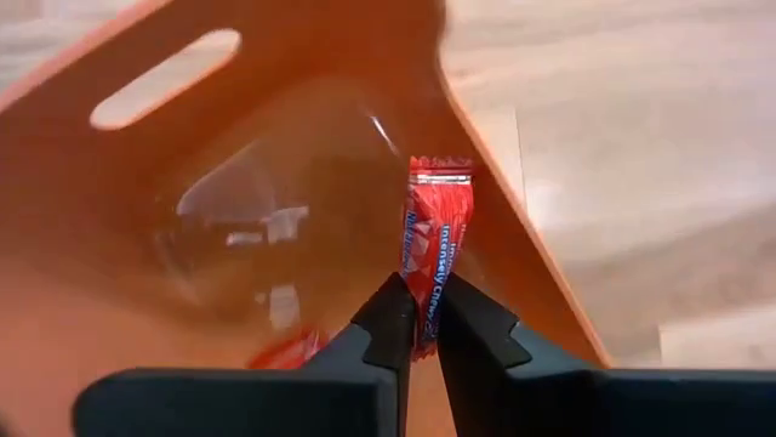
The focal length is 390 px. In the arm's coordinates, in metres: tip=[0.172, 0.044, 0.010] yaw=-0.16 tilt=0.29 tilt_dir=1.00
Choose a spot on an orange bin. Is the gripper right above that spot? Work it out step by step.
Orange bin: pixel (218, 193)
Spot straight below the gripper: (411, 271)
Error right in the picture: about -0.061 m
Error up in the picture: about 0.027 m
Picture right, in the arm's axes = (cos(yaw), sin(yaw)) = (cos(-0.16), sin(-0.16)) = (0.987, -0.159)
Picture up, in the arm's axes = (-sin(yaw), cos(yaw)) = (0.159, 0.987)
Move = error right * picture right + error up * picture up = -0.061 * (0.987, -0.159) + 0.027 * (0.159, 0.987) = (-0.056, 0.036) m
Goal = tip + move = (0.172, 0.044) + (-0.056, 0.036) = (0.116, 0.080) m
Length of the move = sqrt((-0.056)^2 + 0.036^2) = 0.067 m
Lined up (within 0.02 m)? 0.067 >= 0.02, so no
